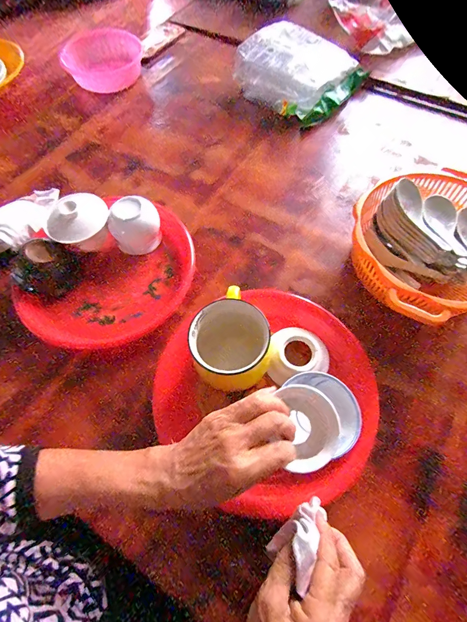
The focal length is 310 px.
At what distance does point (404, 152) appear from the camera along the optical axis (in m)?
0.58

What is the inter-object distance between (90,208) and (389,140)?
560mm

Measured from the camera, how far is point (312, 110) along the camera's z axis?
23.15 inches

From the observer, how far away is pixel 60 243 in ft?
1.40

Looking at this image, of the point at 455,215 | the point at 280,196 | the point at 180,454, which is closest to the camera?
the point at 180,454

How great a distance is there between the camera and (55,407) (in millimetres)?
406

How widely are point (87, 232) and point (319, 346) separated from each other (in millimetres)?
352

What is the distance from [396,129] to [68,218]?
62.1 cm

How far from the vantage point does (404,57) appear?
704mm

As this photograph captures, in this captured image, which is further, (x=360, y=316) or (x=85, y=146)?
(x=85, y=146)

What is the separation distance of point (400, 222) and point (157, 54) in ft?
2.32

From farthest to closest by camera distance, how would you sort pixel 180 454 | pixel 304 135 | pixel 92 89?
1. pixel 92 89
2. pixel 304 135
3. pixel 180 454

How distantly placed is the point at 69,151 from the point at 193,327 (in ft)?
1.67

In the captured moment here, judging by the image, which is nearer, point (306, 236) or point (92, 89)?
point (306, 236)

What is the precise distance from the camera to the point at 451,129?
1.908 feet

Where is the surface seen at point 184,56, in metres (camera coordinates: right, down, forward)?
(-0.116, -0.608, 0.743)

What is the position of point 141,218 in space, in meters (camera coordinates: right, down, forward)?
(-0.132, -0.132, 0.447)

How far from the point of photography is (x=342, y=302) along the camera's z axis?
1.454 feet

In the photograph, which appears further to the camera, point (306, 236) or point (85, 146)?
point (85, 146)

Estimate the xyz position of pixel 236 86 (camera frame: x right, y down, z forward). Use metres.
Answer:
(0.007, -0.466, 0.647)

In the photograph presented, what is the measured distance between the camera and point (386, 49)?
0.65m

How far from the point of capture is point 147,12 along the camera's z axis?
37.27 inches

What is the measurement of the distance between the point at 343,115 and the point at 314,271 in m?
0.37
